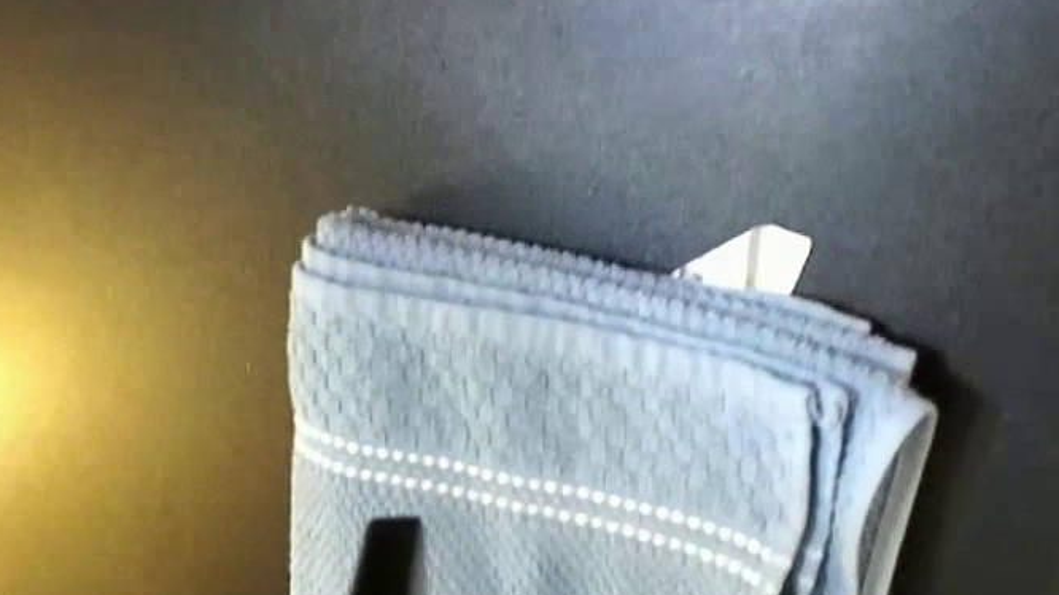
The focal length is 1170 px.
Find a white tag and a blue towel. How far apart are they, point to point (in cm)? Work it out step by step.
White tag: at (760, 258), depth ≈ 35.8 cm
Blue towel: at (641, 433), depth ≈ 36.3 cm
Gap across the image ≈ 6.5 cm
Depth gap = 36.3 - 35.8 = 0.5 cm
Total distance = √(gap across the image² + depth gap²) = √(6.5² + 0.5²) = 6.5 cm
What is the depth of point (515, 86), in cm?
38.2
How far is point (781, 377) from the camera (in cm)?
32.9
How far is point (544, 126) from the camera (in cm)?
38.2
